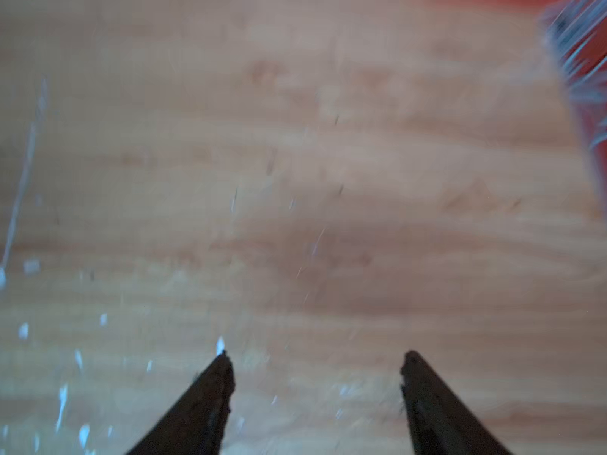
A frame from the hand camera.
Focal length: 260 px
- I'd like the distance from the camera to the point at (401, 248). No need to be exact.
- Roughly 23 cm
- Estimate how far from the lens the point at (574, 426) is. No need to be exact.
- Roughly 19 cm
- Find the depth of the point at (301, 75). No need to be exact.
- Roughly 27 cm
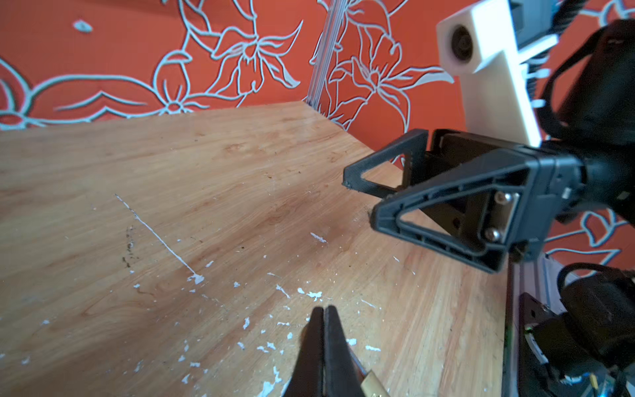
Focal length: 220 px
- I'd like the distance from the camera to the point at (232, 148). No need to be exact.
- Roughly 46 cm
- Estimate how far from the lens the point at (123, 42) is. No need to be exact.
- Roughly 39 cm
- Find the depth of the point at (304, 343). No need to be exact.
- Roughly 7 cm
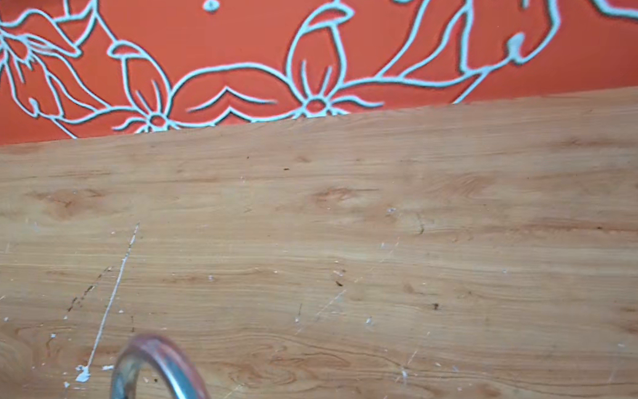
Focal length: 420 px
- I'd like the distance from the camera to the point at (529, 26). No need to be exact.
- Roughly 52 cm
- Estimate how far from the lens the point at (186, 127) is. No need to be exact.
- Roughly 60 cm
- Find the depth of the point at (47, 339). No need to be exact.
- Roughly 31 cm
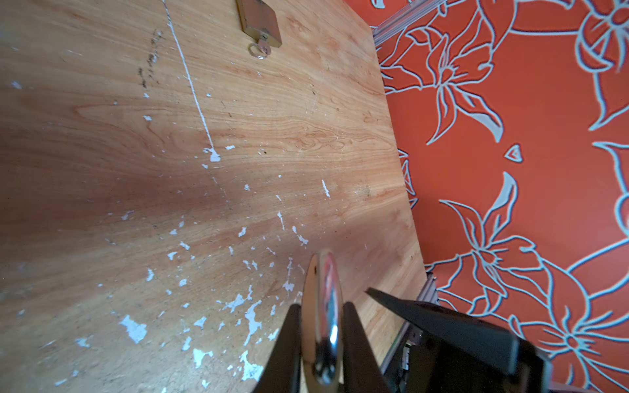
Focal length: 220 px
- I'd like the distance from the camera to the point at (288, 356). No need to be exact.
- Roughly 6 cm
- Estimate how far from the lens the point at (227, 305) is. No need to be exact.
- Roughly 20 cm
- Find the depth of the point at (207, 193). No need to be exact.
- Roughly 21 cm
